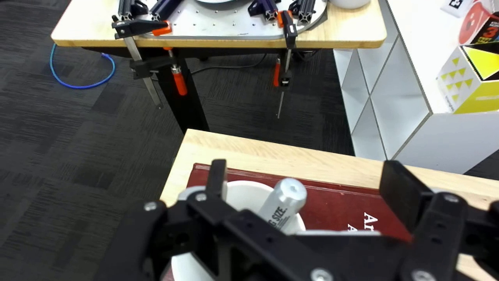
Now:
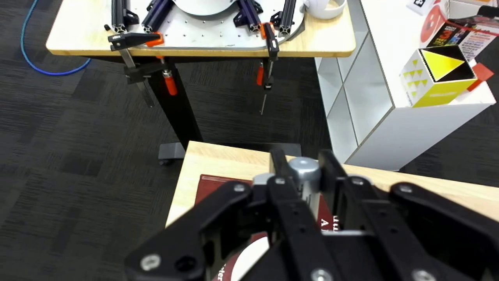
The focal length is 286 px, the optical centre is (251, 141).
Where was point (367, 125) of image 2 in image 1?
[397, 141]
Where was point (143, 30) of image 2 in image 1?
[151, 19]
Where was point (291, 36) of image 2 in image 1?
[312, 25]
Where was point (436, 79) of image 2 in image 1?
[484, 77]
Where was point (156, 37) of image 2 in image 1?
[163, 25]
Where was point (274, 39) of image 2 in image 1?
[292, 24]
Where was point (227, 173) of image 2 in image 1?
[230, 167]
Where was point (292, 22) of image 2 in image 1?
[313, 10]
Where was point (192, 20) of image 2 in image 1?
[204, 9]
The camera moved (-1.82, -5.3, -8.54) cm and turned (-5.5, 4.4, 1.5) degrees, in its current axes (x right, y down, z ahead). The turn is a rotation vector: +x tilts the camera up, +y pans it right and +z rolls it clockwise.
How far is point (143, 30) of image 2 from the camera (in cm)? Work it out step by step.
Match in image 1: (151, 19)
Lens distortion: small
Without the rotation = (151, 19) rotated by (5.5, -4.4, -1.5) degrees = (116, -16)
Shift in y = -16 - 30 = -46 px
Pixels from centre = -16 - 141 = -157 px
Depth = (focal length * move down - pixels from centre * move ahead) / shift = (286 * (-5.3) - (-157) * (-8.54)) / (-46) = (-1515.8 - 1340.78) / (-46) = -2856.58 / (-46) = 62.1 cm
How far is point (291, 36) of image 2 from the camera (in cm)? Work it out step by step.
Match in image 1: (312, 25)
Lens distortion: small
Without the rotation = (312, 25) rotated by (5.5, -4.4, -1.5) degrees = (288, -8)
Shift in y = -8 - 36 = -44 px
Pixels from centre = -8 - 141 = -149 px
Depth = (focal length * move down - pixels from centre * move ahead) / shift = (286 * (-5.3) - (-149) * (-8.54)) / (-44) = (-1515.8 - 1272.46) / (-44) = -2788.26 / (-44) = 63.4 cm
